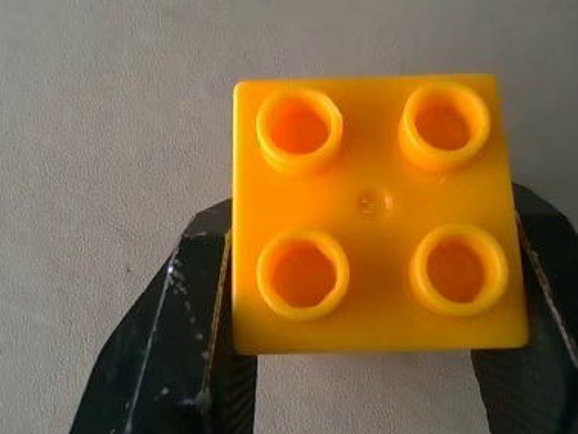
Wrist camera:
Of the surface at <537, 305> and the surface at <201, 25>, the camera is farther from the surface at <201, 25>.
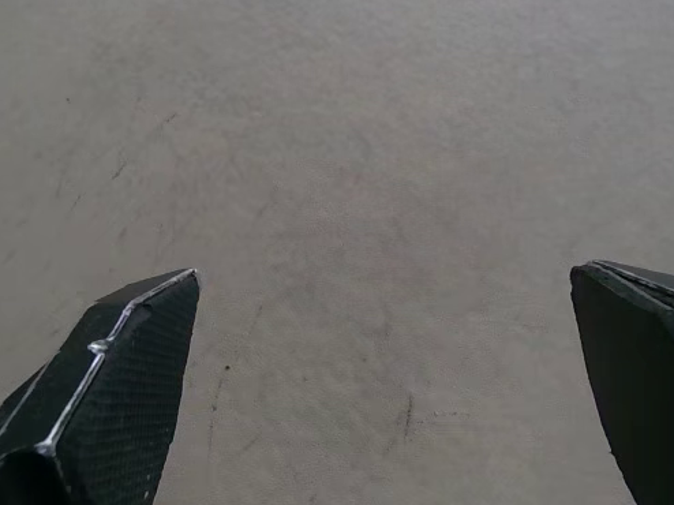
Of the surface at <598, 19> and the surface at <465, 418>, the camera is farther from the surface at <598, 19>.
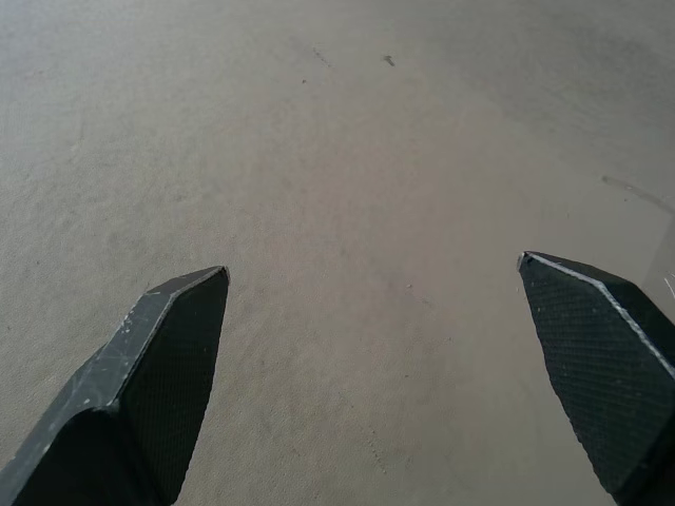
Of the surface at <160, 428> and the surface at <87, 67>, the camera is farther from the surface at <87, 67>.
